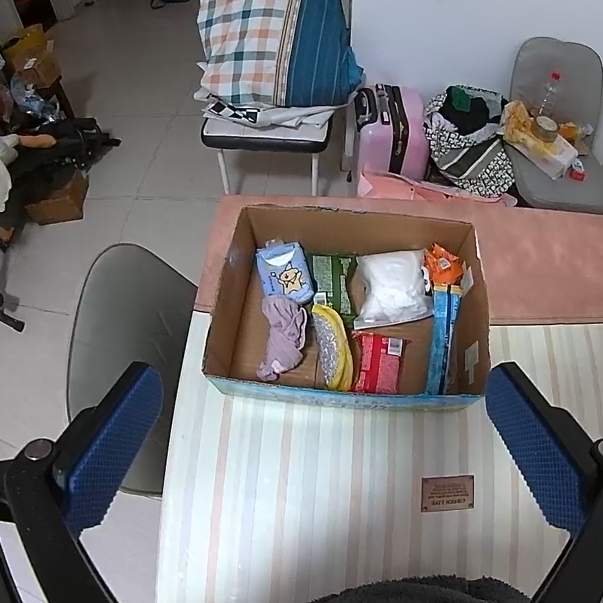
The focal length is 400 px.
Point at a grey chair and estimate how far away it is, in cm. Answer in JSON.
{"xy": [125, 320], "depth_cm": 52.2}
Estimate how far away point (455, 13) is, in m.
1.089
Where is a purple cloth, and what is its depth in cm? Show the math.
Position in the image: (284, 337)
Opposite edges: (280, 375), (286, 297)
Span in the image = √((286 − 280)² + (375 − 297)²) = 78 px
True span ≈ 10.6 cm
Distance = focal length × true span ÷ span in the image = 400 × 10.6 ÷ 78 = 54.4 cm
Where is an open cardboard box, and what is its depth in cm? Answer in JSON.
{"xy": [228, 301], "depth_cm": 53.2}
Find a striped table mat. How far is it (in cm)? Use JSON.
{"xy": [319, 489], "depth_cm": 45.4}
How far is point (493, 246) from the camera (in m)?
0.663
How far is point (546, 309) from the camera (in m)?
0.591
